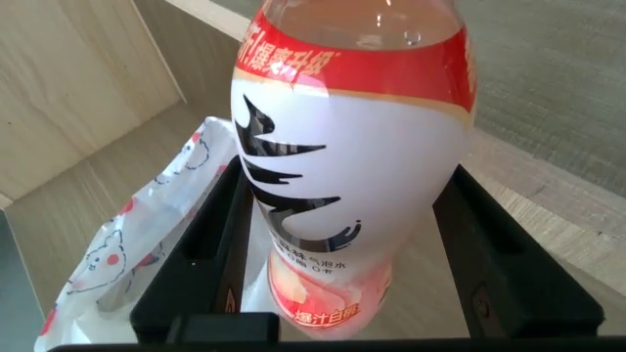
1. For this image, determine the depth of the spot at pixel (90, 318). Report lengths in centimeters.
34.4 cm
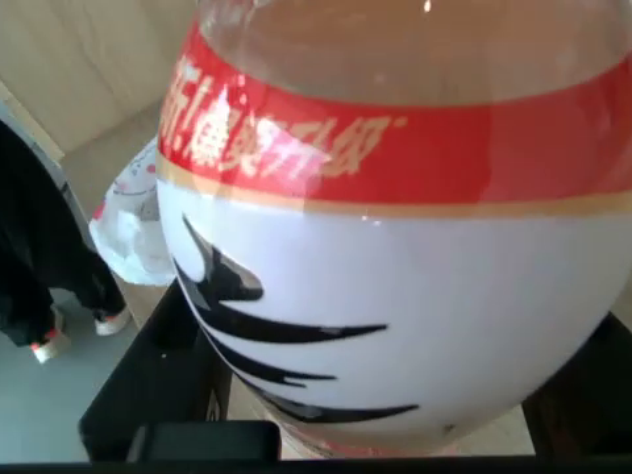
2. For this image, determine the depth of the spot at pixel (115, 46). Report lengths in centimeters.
70.6 cm
